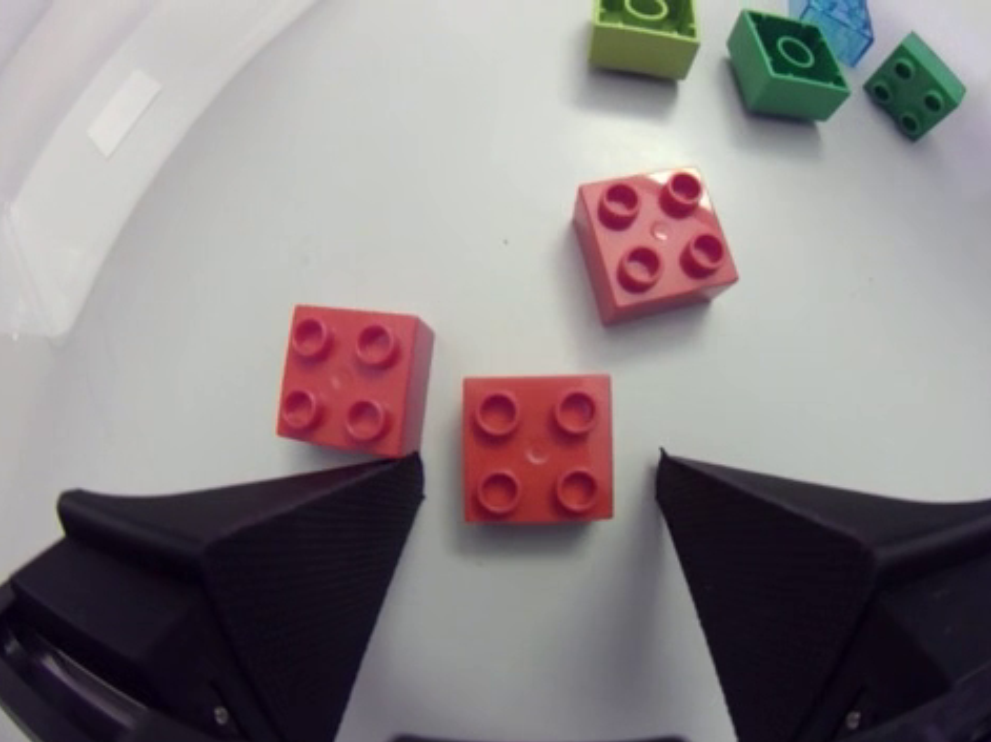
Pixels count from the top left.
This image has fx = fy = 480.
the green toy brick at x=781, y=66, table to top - 0.023 meters
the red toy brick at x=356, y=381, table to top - 0.020 meters
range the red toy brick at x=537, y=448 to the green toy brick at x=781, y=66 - 0.135 meters
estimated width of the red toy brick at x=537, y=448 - 0.031 meters
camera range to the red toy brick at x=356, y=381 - 0.101 meters
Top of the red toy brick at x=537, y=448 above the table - 0.019 meters
